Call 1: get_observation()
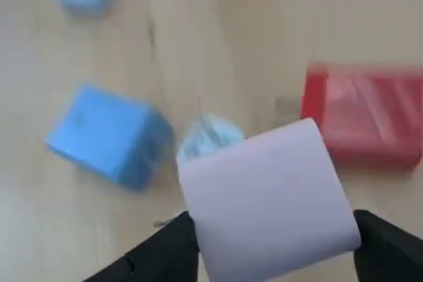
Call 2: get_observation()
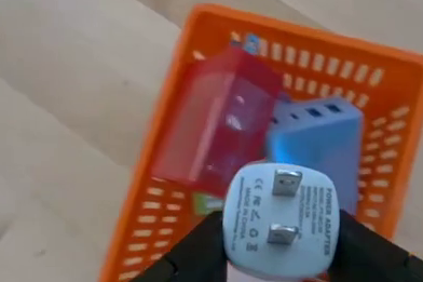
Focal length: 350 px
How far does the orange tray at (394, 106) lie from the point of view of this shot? about 170 millimeters
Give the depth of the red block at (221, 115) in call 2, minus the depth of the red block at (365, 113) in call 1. -25 millimeters
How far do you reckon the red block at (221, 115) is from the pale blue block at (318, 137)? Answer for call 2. about 44 millimeters
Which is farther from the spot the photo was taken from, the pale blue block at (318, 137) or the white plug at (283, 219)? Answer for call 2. the pale blue block
